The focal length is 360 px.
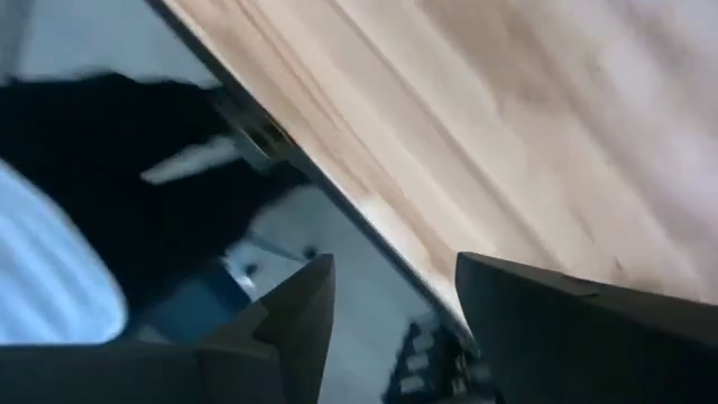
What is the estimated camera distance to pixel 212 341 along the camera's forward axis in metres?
0.061

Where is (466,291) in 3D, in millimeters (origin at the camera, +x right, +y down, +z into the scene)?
(27, 22, 93)

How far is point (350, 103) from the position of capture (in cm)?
36.9

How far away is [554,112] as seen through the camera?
0.996 feet

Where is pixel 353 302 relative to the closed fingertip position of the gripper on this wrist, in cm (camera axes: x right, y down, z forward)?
(-3.9, 42.4, 153.0)

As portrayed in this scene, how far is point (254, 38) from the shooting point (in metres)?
0.372

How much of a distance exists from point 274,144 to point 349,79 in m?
0.106

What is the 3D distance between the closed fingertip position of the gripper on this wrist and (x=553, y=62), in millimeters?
264

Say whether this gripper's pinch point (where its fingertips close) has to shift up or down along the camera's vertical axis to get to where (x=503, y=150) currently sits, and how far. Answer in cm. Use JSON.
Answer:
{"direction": "up", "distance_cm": 6.8}

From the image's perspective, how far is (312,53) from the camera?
357mm

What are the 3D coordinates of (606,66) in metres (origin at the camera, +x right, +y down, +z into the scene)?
(0.189, -0.106, 0.276)

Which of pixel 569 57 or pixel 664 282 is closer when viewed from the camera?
pixel 569 57

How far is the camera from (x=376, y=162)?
39.0cm

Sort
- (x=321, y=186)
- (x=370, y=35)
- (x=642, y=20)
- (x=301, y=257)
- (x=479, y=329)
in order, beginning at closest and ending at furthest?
(x=479, y=329), (x=642, y=20), (x=370, y=35), (x=321, y=186), (x=301, y=257)

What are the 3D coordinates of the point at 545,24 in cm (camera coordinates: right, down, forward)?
(14.3, -13.9, 27.7)

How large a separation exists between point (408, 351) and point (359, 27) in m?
0.526

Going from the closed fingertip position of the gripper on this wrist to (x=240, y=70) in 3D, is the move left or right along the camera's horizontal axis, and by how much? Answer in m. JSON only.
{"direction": "left", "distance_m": 0.142}

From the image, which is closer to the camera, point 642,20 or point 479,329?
point 479,329

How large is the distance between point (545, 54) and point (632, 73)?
0.208 feet

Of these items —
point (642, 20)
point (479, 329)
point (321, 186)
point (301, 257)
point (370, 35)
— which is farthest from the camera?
point (301, 257)

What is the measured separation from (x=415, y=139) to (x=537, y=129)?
0.362 ft

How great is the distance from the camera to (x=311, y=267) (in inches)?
3.76

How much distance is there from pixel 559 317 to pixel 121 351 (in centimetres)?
6.2

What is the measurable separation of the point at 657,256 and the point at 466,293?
34.0cm

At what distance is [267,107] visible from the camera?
1.337 ft

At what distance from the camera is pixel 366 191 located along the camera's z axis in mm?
411

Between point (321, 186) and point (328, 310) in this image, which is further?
point (321, 186)
